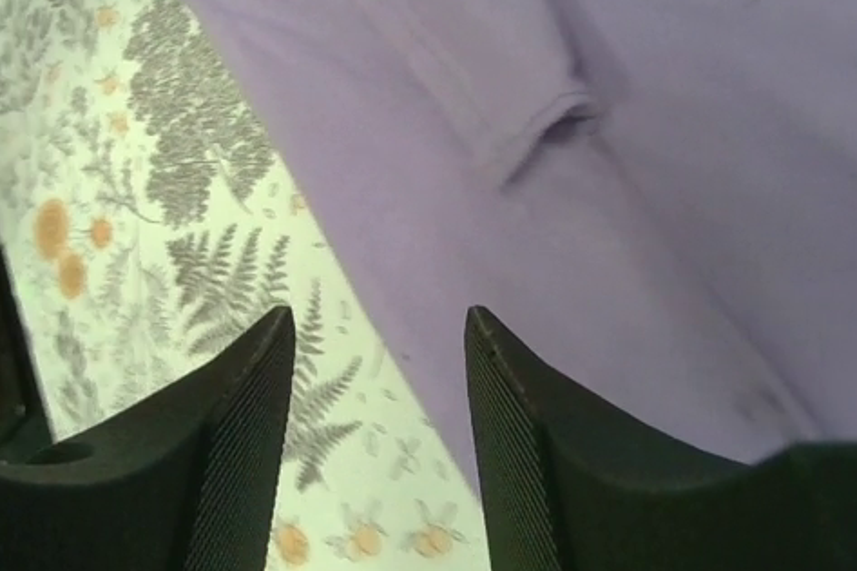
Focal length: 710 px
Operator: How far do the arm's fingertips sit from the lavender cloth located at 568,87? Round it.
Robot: 0.15 meters
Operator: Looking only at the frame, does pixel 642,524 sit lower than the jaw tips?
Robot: yes
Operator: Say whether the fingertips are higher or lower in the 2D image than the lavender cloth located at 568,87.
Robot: lower
